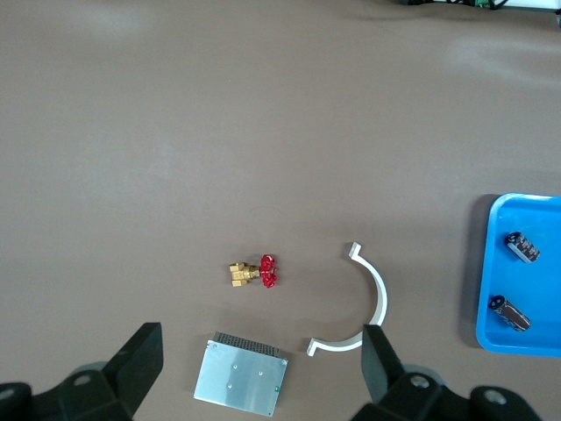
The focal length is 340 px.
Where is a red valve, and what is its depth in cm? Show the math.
Pixel: (267, 269)
Opposite edges: (267, 287), (269, 255)
Size in the image = sqrt((269 - 267)^2 + (287 - 255)^2) = 32 px
Actual size ≈ 4.8 cm
Depth = focal length * actual size / size in the image = 340 * 4.8 / 32 = 51.0 cm
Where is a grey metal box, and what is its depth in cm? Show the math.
Pixel: (242, 370)
Opposite edges: (201, 363), (280, 384)
Size in the image = sqrt((280 - 201)^2 + (384 - 363)^2) = 82 px
Actual size ≈ 12.8 cm
Depth = focal length * actual size / size in the image = 340 * 12.8 / 82 = 53.1 cm
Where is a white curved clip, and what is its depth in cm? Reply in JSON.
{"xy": [353, 342], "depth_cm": 55.3}
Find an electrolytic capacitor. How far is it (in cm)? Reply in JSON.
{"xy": [500, 304], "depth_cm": 55.3}
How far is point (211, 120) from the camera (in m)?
0.552
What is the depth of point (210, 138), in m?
0.553
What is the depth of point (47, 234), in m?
0.552
